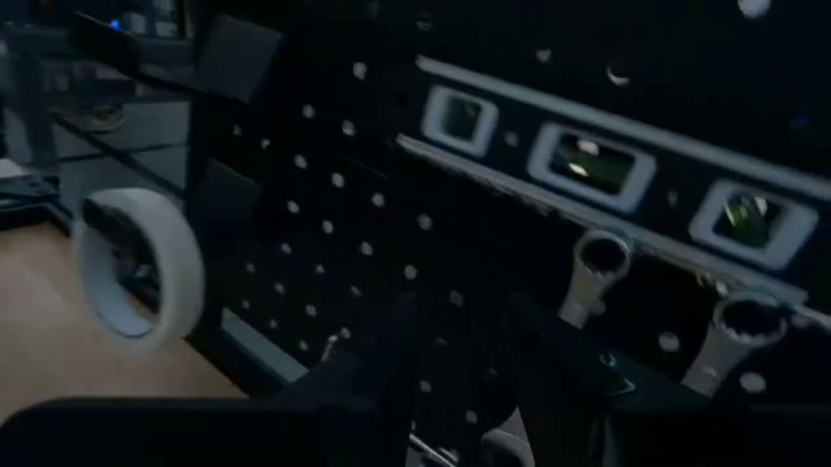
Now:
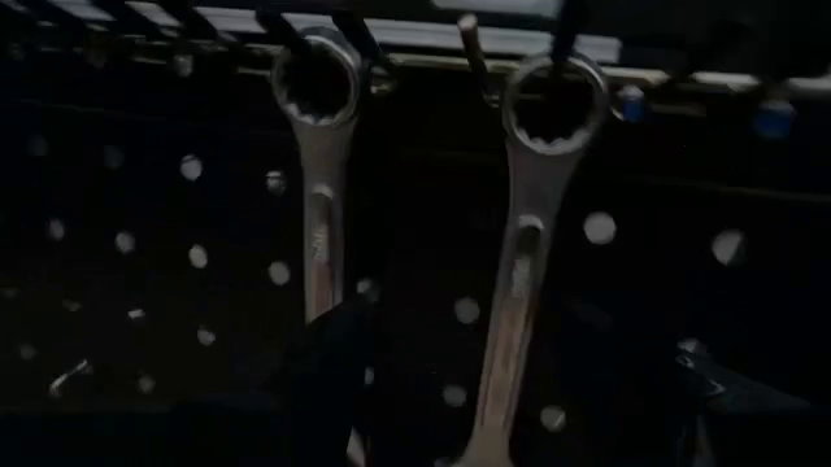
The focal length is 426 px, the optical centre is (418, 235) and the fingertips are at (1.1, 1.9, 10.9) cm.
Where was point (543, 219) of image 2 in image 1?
[718, 372]
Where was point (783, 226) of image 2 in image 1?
out of view
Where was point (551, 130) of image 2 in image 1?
[741, 328]
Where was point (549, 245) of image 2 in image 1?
[714, 385]
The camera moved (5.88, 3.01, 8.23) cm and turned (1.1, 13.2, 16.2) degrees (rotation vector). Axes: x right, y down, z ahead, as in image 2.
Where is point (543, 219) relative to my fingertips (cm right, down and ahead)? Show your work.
Same point in image 1: (718, 372)
Lens distortion: small
Corrected for the turn = (718, 372) rotated by (-1.1, -13.2, -16.2) degrees = (614, 297)
Disparity in y = 297 - 219 = 78 px
Pixels from centre = 297 - 235 = 62 px
Depth = (focal length * move down - pixels from centre * move ahead) / disparity = (426 * 3.01 - 62 * 8.23) / 78 = (1282.26 - 510.26) / 78 = 772 / 78 = 9.9 cm
Right of the camera = (x - centre x) * depth / focal length = (543 - 418) * 9.9 / 426 = 2.9 cm
Down from the camera = (y - centre y) * depth / focal length = (219 - 235) * 9.9 / 426 = -0.4 cm
From the fingertips = (right, down, depth) - fingertips = (2.9, -0.4, 9.9) - (1.1, 1.9, 10.9) = (1.8, -2.3, -1.0) cm
Would closing now pinch that exact spot? no
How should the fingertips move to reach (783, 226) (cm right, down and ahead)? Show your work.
Same point in image 1: out of view, so can't triangulate
Depth: about 10.1 cm
Right of the camera = (x - centre x) * depth / focal length = (783 - 418) * 10.1 / 426 = 8.7 cm
Down from the camera = (y - centre y) * depth / focal length = (226 - 235) * 10.1 / 426 = -0.2 cm
From the fingertips = (right, down, depth) - fingertips = (8.7, -0.2, 10.1) - (1.1, 1.9, 10.9) = (7.6, -2.1, -0.8) cm
Would closing now pinch that exact spot? no
